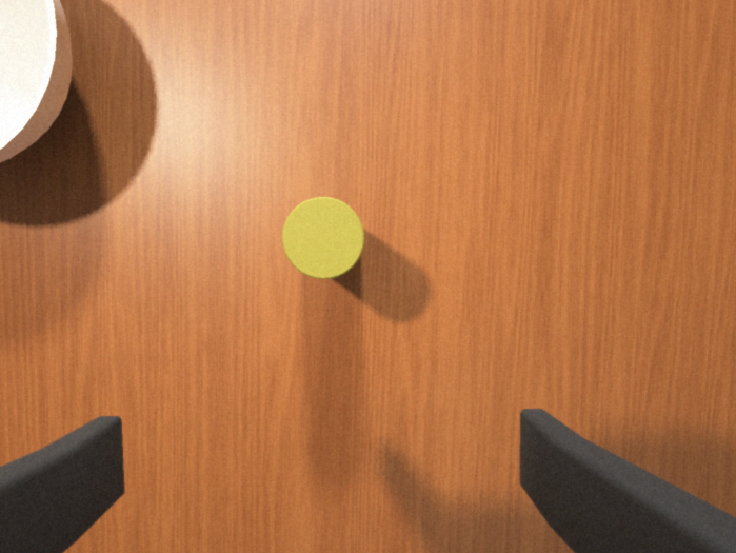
Using depth, how far is the cylinder seen at [323, 238] from the point at [690, 313]? Roughly is fine. Close to 25 centimetres.
Relative to the camera, is the point at [444, 262] farther off than the point at [305, 210]? (Y/N) Y
Could you work out the distance between the point at [616, 66] and the point at [304, 264]? Roughly is fine. Approximately 24 centimetres.
Please estimate how far the point at [444, 262] lies from the point at [273, 435]. Roughly is fine. My estimate is 16 centimetres.
Estimate the camera's range to the point at [691, 442]. Roughly is fine. 28 centimetres, roughly.
I'd like the distance from the camera to the cylinder seen at [323, 238]. Roughly is fine. Close to 18 centimetres.
